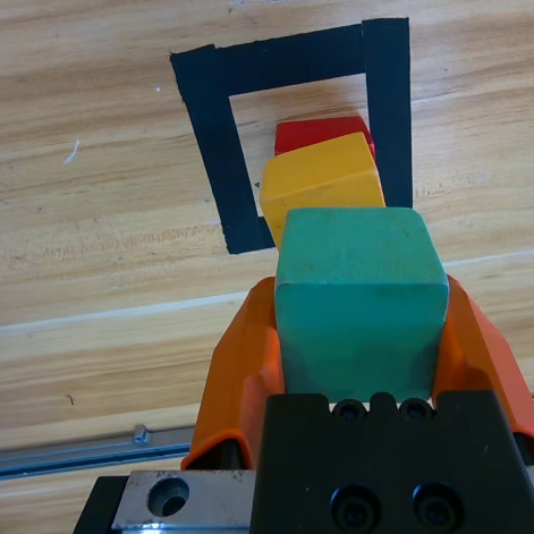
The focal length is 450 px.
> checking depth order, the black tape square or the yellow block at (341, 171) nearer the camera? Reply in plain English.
The yellow block is nearer.
